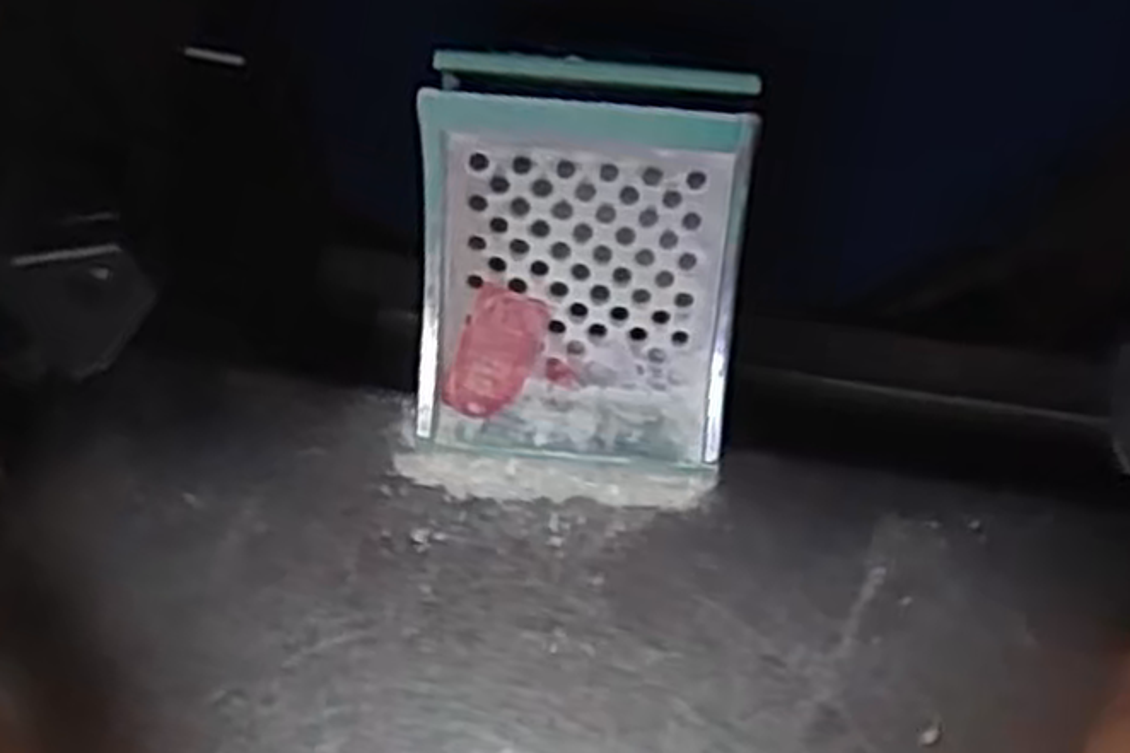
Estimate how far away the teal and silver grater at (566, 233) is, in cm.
30.4
